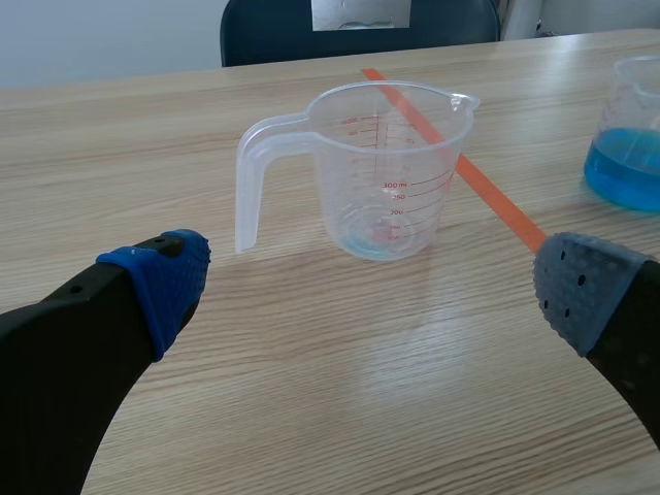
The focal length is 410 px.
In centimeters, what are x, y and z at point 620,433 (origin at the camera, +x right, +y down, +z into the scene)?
(12.9, 8.1, 18.1)

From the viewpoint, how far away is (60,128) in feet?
1.36

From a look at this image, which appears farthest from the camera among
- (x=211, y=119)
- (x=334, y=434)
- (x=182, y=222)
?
(x=211, y=119)

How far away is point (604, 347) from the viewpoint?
0.275ft

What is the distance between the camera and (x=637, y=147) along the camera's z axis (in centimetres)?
27.3

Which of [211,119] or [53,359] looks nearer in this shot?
[53,359]

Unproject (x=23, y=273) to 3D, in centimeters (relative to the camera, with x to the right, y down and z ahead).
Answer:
(-20.1, 1.2, 26.0)

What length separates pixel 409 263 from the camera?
0.26 m

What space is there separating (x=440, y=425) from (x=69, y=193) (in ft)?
1.07

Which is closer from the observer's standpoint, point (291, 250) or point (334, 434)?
point (334, 434)

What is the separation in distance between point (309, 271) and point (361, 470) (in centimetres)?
12.2

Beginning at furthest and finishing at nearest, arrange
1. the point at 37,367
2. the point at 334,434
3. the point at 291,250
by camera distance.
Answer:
the point at 291,250 → the point at 334,434 → the point at 37,367

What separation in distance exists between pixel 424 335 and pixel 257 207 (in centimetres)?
12.5

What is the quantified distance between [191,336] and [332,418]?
0.09 m

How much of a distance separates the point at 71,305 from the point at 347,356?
0.16 meters

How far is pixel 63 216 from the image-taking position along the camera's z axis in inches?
12.01

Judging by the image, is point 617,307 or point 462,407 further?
point 462,407

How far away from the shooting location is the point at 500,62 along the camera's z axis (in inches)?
21.84

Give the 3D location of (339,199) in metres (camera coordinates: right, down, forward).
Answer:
(0.004, -0.032, 0.234)

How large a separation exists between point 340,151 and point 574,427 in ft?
0.56

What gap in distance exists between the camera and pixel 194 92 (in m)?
0.48

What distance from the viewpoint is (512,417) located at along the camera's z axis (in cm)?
18.7

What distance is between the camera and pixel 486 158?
0.36 metres
